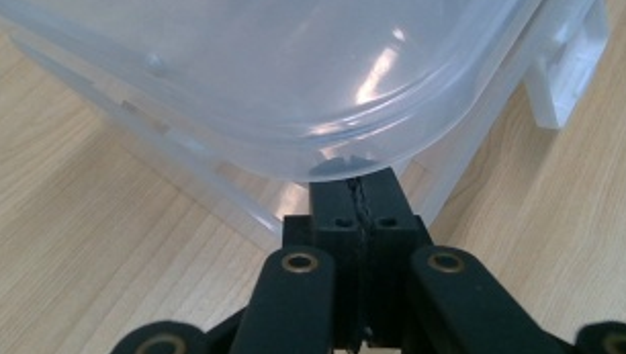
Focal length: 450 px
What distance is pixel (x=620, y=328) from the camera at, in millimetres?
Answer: Depth: 61 millimetres.
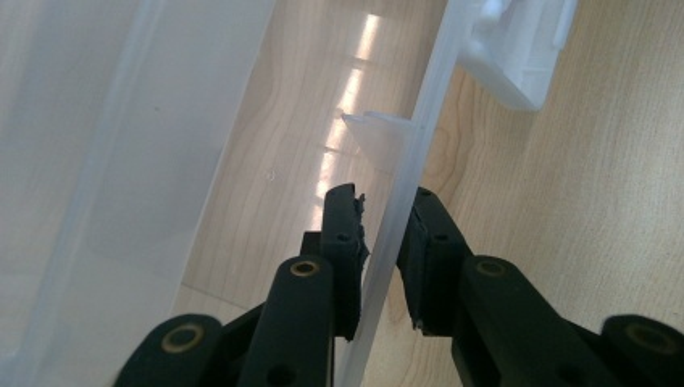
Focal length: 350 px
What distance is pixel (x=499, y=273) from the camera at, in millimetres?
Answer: Depth: 69 millimetres.
